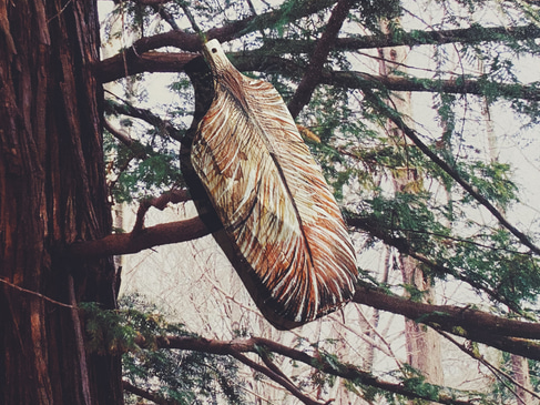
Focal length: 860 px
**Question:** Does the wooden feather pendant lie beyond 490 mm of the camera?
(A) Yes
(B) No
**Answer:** (A) Yes

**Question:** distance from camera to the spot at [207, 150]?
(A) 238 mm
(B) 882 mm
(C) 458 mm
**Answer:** (B) 882 mm

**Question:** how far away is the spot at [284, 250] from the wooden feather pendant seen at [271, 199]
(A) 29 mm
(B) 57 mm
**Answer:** (B) 57 mm

